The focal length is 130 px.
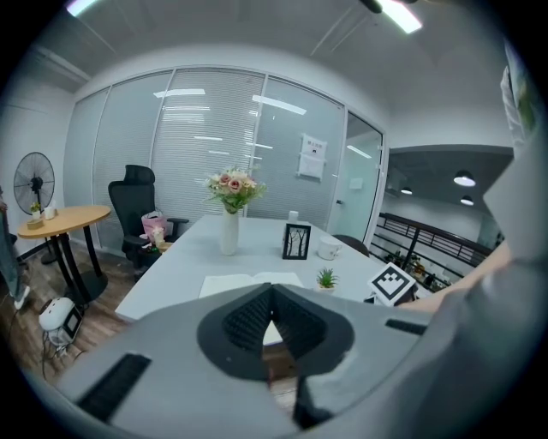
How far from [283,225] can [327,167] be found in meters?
1.00

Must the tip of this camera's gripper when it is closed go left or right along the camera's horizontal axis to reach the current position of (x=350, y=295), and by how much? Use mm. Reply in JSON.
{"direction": "right", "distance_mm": 239}

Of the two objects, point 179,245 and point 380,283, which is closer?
point 380,283

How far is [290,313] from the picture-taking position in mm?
73

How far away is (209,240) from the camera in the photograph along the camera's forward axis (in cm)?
59.9

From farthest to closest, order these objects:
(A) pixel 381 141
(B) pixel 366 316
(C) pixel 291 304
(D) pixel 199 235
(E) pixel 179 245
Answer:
(A) pixel 381 141 → (D) pixel 199 235 → (E) pixel 179 245 → (C) pixel 291 304 → (B) pixel 366 316

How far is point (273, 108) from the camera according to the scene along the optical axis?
1160 mm

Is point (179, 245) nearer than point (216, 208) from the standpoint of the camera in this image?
Yes

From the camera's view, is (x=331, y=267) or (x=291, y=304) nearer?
(x=291, y=304)

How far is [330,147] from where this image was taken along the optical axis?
143.9cm

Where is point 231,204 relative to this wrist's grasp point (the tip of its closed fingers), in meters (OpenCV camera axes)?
(-0.150, -0.103, 0.316)

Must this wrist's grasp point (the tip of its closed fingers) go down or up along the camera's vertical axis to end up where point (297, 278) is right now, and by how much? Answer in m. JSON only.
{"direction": "down", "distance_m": 0.150}

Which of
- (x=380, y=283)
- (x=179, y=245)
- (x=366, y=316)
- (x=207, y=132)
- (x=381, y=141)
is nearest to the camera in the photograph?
(x=366, y=316)

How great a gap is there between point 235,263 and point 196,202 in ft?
3.48

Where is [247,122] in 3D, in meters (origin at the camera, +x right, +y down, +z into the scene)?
(-0.273, -1.005, 1.141)

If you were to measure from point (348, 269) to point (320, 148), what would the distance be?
4.693 feet

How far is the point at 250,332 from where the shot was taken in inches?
2.64

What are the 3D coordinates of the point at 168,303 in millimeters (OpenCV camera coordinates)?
(-251, 203, 224)

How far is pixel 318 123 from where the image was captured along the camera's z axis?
4.341ft

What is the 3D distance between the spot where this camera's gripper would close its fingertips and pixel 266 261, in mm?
408

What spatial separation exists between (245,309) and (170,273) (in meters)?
0.41

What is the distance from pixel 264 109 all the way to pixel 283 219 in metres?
1.25

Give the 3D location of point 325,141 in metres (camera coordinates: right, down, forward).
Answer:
(0.650, -0.961, 1.403)

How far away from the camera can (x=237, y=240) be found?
0.51 meters

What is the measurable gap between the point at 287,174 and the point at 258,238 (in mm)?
936

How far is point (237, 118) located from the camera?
3.634 ft

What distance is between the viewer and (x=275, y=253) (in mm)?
580
